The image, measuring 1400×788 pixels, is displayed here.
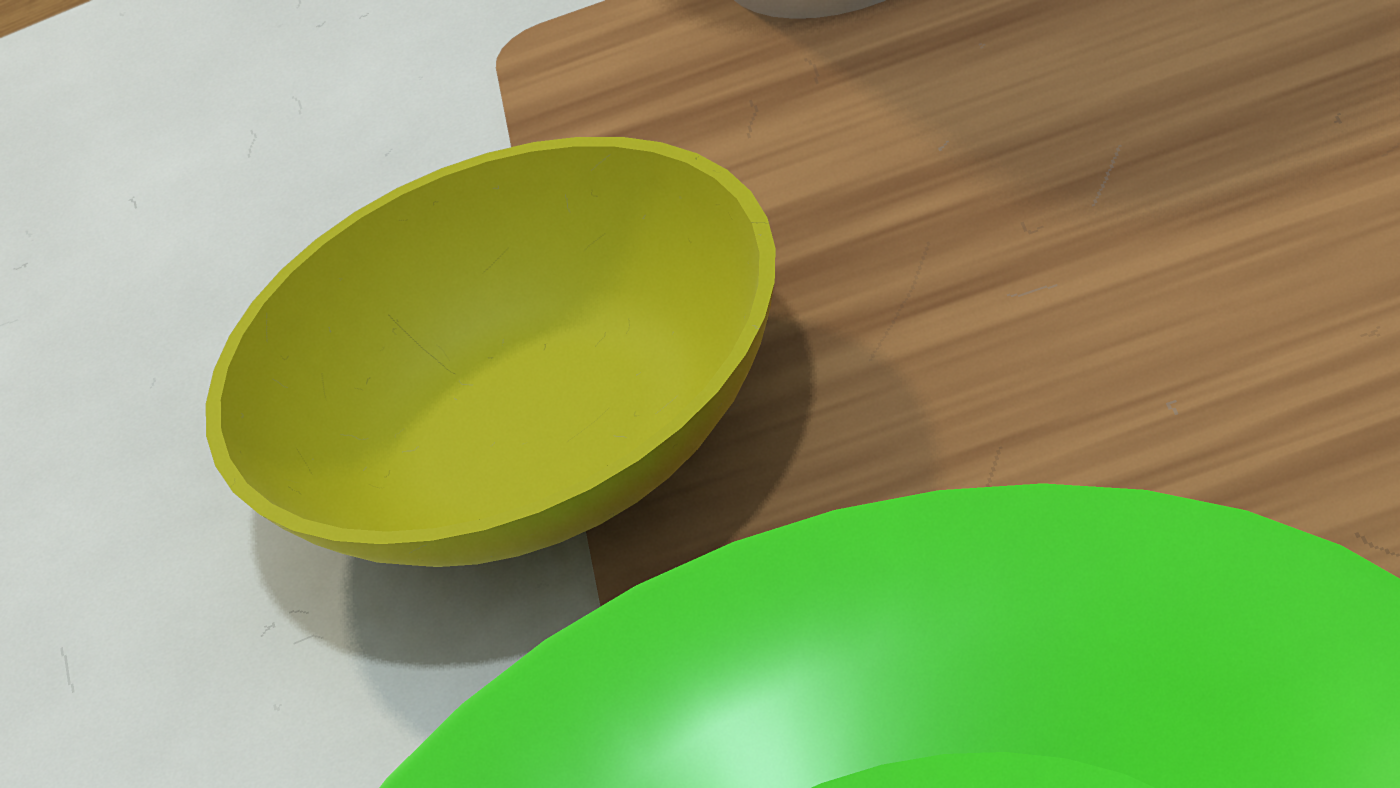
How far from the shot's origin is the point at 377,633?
55.1 centimetres

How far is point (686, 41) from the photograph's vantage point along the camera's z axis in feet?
2.174

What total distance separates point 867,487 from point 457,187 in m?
0.113

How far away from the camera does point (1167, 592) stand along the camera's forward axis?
1.569 ft

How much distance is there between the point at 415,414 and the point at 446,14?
0.148 m

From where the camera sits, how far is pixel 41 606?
58.6cm

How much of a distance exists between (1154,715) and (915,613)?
0.147 feet

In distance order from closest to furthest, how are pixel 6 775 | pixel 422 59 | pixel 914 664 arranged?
pixel 914 664 < pixel 6 775 < pixel 422 59

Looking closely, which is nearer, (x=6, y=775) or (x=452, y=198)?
(x=6, y=775)

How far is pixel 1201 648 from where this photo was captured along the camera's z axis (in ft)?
1.545

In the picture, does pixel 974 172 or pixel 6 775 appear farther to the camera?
pixel 974 172

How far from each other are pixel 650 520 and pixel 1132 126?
0.416 ft

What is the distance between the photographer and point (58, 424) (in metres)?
0.629

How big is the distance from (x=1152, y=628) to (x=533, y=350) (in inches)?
6.29

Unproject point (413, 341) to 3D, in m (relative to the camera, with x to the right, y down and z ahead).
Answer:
(-0.056, -0.010, 0.596)

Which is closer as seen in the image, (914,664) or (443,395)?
(914,664)

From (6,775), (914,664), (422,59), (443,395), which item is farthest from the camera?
(422,59)

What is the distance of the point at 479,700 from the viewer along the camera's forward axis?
0.499 m

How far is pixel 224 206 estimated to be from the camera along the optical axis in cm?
67.1

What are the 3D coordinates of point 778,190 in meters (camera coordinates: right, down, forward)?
(0.016, -0.041, 0.613)

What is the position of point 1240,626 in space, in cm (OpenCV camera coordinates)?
(8.3, 3.6, 46.9)

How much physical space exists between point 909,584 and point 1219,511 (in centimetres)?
5.2

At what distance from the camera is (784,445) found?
1.819 ft
